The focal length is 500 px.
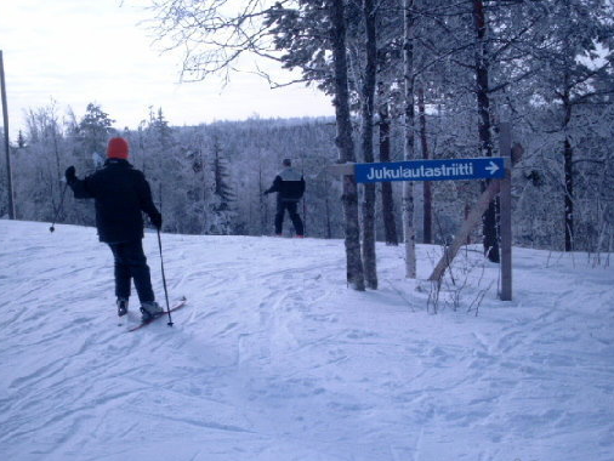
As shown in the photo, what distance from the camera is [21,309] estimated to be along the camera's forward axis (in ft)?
21.1

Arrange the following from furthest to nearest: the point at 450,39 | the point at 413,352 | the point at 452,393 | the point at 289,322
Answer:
the point at 450,39 → the point at 289,322 → the point at 413,352 → the point at 452,393

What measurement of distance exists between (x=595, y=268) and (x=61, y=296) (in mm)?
8087

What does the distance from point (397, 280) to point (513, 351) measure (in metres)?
2.78

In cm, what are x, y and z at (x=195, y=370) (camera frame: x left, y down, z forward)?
(98, 124, 446)

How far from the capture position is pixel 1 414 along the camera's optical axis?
150 inches

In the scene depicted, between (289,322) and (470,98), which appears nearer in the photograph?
(289,322)

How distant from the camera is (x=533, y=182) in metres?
12.6

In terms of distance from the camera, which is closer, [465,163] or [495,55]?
[465,163]

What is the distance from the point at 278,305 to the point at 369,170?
199cm

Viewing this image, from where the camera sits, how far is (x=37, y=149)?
178 feet

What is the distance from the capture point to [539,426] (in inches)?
136

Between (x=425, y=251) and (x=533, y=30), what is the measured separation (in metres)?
4.46

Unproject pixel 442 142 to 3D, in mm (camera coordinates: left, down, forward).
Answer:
(-2888, -1880, 10774)

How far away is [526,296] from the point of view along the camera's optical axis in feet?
20.7

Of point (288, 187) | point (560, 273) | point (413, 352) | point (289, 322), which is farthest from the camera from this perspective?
point (288, 187)

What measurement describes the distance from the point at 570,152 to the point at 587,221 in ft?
17.1

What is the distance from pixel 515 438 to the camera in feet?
10.9

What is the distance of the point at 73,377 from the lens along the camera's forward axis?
173 inches

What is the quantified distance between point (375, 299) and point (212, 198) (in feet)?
132

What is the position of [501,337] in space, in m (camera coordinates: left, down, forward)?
(-1.87, 1.03, 4.90)

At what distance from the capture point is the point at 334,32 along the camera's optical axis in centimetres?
627

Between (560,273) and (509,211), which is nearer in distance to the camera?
(509,211)
